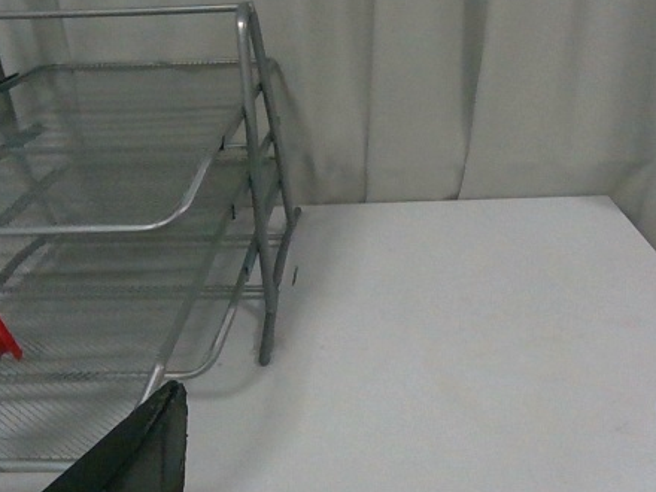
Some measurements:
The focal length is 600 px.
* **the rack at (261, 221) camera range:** 20.4 inches
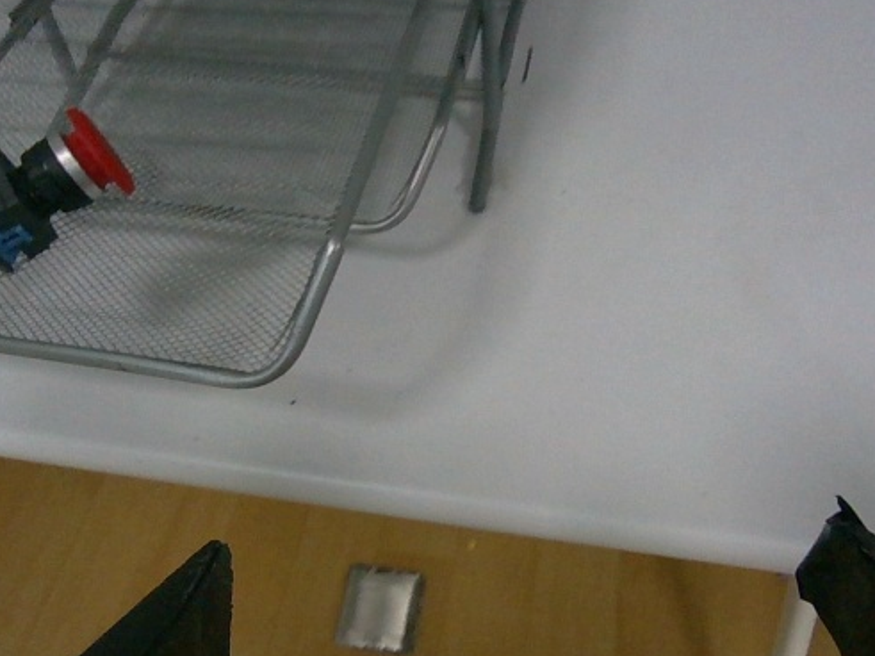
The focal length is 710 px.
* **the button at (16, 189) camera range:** 11.0 inches
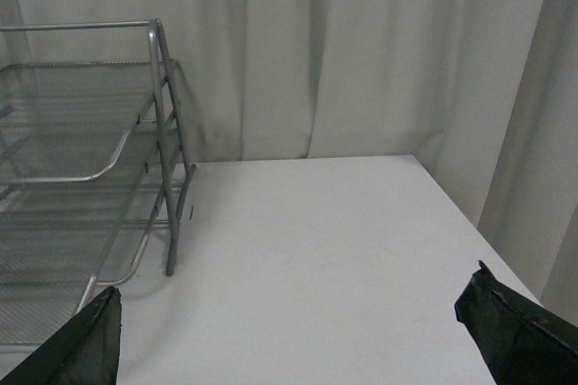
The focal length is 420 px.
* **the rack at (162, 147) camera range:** 19.6 inches
